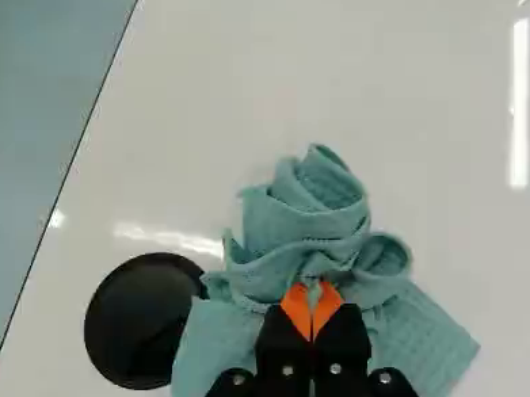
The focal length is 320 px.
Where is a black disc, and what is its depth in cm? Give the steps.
Position in the image: (121, 324)
Opposite edges: (112, 382), (167, 252)
Span in pixels = √((167 - 112)² + (382 - 252)²) = 141 px
True span ≈ 8.9 cm
Distance = focal length · true span / span in pixels = 320 · 8.9 / 141 = 20.2 cm
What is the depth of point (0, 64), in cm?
123.4
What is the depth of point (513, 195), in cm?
23.9
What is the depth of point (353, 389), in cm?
12.0
